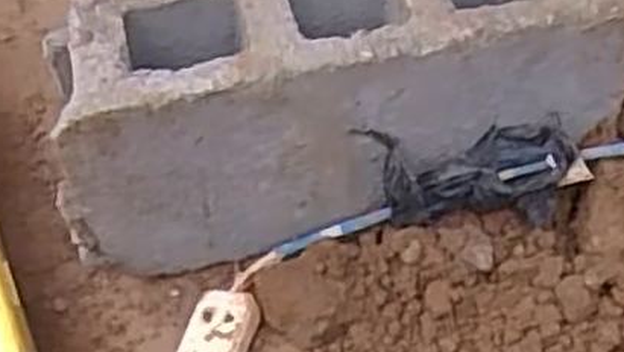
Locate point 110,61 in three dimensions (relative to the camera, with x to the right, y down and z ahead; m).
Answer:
(-0.127, -0.073, 0.647)

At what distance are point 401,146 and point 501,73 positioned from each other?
0.088 meters

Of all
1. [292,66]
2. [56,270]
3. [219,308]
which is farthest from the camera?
[56,270]

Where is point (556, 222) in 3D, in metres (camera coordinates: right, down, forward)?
(0.185, 0.035, 0.753)

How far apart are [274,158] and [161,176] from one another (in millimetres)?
76

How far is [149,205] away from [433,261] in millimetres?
203

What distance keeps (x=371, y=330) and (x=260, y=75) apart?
194 millimetres

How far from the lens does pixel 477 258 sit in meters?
0.716

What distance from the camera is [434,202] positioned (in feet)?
2.335

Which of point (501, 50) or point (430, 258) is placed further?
point (430, 258)

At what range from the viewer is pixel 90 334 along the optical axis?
0.759 metres

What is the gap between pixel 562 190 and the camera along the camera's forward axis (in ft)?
2.440

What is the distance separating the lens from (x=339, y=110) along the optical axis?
66.7 centimetres

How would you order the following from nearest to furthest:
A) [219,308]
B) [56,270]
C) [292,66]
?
1. [292,66]
2. [219,308]
3. [56,270]

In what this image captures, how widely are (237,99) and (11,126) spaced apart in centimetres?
30.6

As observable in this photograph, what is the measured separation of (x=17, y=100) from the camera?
2.858 feet

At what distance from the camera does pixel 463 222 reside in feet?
2.415

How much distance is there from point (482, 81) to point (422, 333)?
0.581 feet

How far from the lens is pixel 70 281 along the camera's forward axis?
0.787 m

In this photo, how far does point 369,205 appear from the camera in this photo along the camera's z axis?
0.744 m

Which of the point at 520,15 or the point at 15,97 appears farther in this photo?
the point at 15,97

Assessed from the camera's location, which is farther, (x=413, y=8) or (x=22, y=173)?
(x=22, y=173)

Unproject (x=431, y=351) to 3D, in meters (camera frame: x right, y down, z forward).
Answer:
(0.082, 0.119, 0.686)
